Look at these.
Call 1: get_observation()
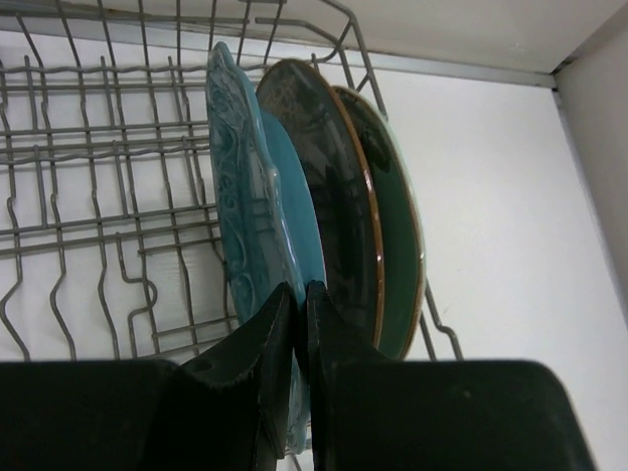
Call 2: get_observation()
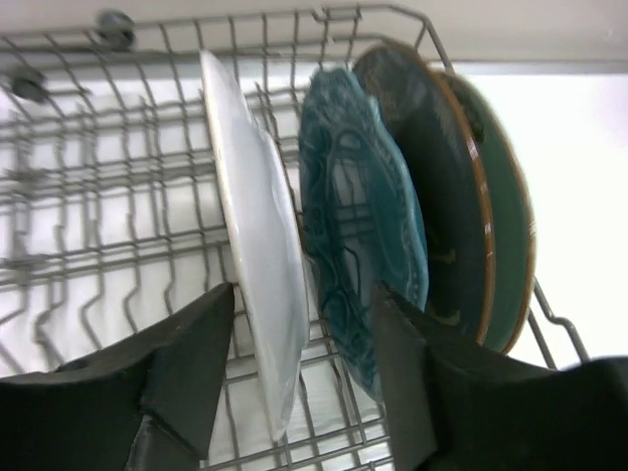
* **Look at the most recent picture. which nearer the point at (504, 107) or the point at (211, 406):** The point at (211, 406)
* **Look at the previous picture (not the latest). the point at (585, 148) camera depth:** 56cm
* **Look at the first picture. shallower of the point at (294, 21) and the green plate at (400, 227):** The green plate at (400, 227)
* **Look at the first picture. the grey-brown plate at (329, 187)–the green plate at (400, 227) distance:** 4cm
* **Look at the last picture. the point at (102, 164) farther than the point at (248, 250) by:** 23cm
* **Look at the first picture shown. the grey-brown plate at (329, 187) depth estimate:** 18cm
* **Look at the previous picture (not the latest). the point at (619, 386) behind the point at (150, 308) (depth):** 12cm
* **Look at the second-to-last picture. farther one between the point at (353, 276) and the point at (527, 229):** The point at (527, 229)
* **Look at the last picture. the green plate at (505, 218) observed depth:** 17cm
